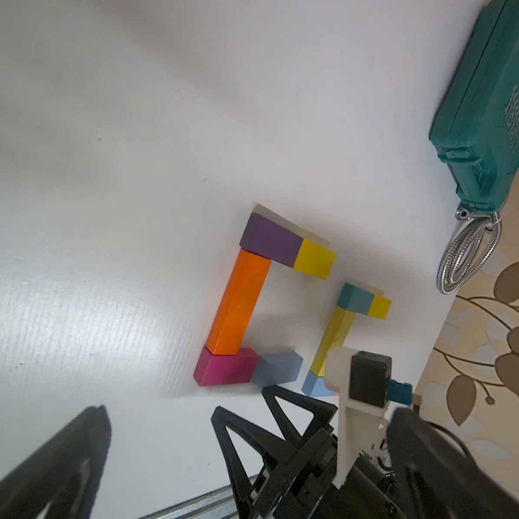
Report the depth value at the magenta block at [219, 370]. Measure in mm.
~260 mm
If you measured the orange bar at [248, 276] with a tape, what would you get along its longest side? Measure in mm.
~88 mm
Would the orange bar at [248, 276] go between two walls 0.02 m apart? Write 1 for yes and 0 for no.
0
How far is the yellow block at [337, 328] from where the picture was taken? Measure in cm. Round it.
~37 cm
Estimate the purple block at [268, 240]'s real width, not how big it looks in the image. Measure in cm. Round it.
~3 cm
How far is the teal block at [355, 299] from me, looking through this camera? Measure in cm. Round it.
~37 cm
